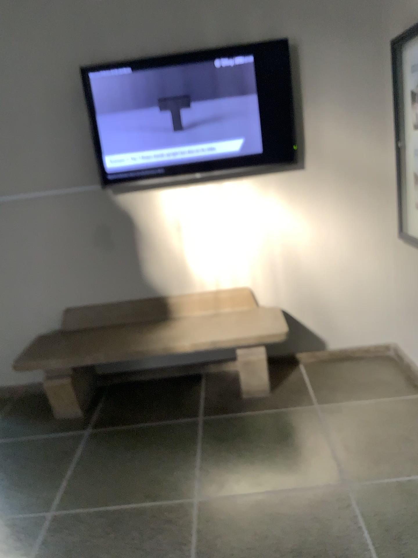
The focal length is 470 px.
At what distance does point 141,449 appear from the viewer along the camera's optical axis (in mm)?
2602

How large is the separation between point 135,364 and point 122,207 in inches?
41.5

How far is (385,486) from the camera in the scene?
209 centimetres

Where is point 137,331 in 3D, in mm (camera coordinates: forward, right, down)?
(3141, -486, 361)

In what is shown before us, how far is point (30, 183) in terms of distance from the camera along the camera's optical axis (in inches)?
123

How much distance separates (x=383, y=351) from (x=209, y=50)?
2.31 meters

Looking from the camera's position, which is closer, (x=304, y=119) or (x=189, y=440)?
(x=189, y=440)

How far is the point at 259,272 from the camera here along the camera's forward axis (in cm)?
326

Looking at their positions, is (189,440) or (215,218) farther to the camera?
(215,218)

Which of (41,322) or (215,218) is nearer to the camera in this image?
(215,218)

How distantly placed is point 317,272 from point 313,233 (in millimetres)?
277

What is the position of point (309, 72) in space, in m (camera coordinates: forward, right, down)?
(2.92, 0.62, -1.28)

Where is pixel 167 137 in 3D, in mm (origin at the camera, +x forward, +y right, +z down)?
(2947, -265, -878)

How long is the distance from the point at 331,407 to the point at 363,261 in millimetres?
1049

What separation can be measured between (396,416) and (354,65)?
6.87 ft

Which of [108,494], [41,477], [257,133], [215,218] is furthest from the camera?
[215,218]

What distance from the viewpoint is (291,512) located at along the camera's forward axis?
2.01m

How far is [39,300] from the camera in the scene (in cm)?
334

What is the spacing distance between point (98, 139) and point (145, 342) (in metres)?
1.32

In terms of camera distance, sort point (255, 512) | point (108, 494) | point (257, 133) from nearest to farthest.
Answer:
point (255, 512) < point (108, 494) < point (257, 133)

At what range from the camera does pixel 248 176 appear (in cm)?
307

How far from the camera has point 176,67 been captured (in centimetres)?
283

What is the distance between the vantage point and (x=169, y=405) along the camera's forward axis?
3014 millimetres
